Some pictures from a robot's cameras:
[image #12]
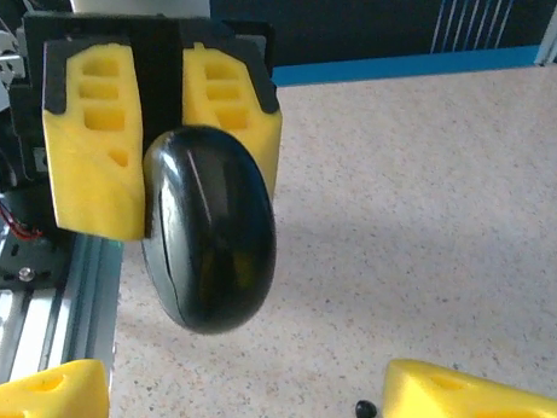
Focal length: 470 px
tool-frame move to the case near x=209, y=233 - 0.3 inches left, then 1.0 inches up, then 0.5 inches forward
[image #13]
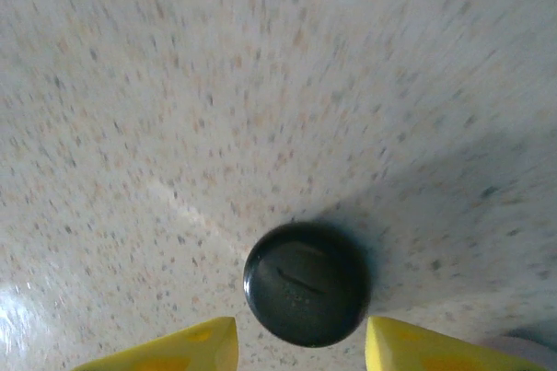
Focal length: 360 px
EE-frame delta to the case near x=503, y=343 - 2.8 inches right, then 1.1 inches down, then 0.9 inches forward
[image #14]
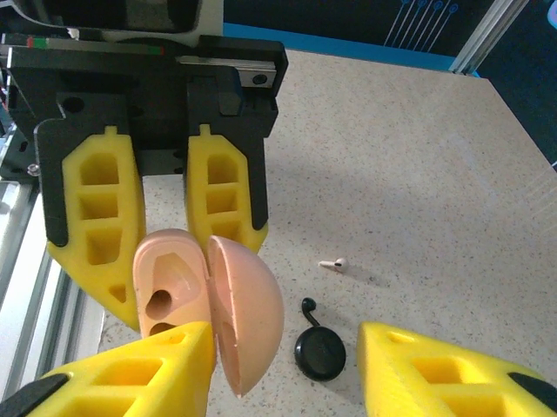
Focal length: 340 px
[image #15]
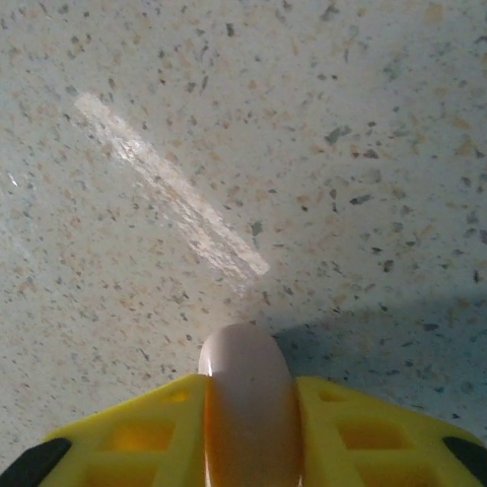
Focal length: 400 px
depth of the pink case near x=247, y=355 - 3.7 inches
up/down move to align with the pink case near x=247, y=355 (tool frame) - 0.3 inches up
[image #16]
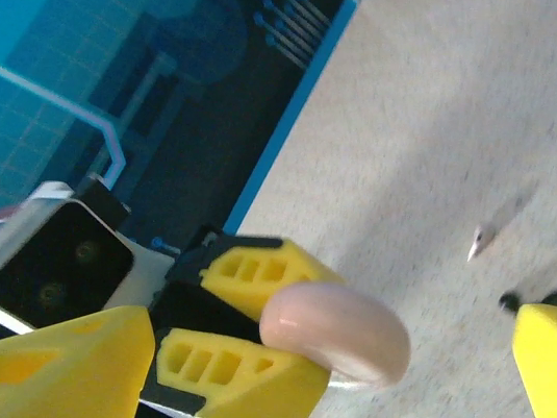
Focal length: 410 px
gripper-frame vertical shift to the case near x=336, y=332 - 0.8 inches down
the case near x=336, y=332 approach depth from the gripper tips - 0.7 inches
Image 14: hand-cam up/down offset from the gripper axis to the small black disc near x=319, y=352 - 7.2 inches down
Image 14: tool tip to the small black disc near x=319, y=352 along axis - 6.1 inches
